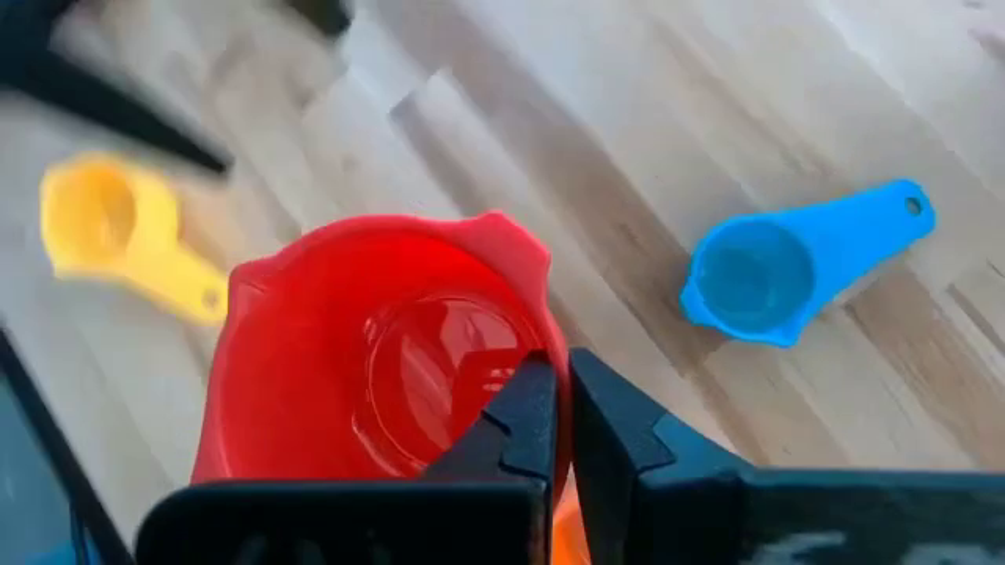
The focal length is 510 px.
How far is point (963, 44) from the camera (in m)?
0.26
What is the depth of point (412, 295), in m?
0.14
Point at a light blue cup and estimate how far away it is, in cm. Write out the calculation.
Pixel: (776, 261)
Opposite edges: (682, 300), (903, 250)
Apparent size = √((903 - 682)² + (300 - 250)²) = 227 px
Actual size ≈ 11.1 cm
Distance from the camera = focal length · actual size / apparent size = 510 · 11.1 / 227 = 24.9 cm
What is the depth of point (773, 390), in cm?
27.1
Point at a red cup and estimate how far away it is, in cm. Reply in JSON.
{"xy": [388, 319], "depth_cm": 13.8}
